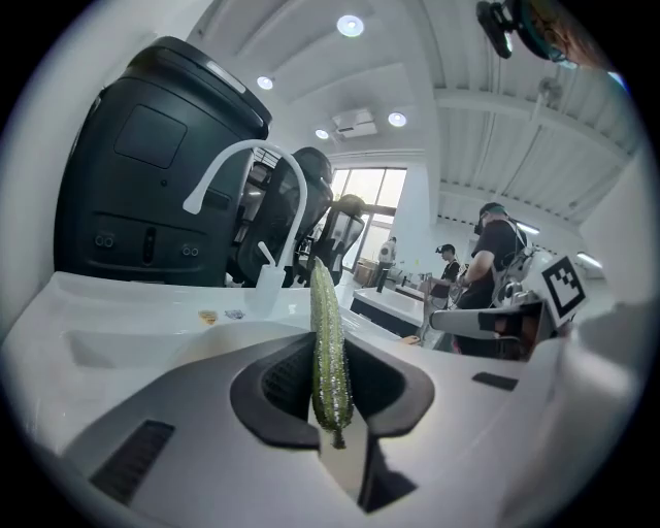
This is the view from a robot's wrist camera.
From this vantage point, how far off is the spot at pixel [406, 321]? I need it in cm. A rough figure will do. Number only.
69
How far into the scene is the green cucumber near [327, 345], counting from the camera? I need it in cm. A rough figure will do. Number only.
8
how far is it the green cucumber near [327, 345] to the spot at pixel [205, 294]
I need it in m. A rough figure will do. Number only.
0.33
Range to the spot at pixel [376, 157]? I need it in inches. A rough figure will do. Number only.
189
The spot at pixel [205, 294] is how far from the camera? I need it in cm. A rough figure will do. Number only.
28
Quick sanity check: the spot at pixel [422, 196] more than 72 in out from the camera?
yes
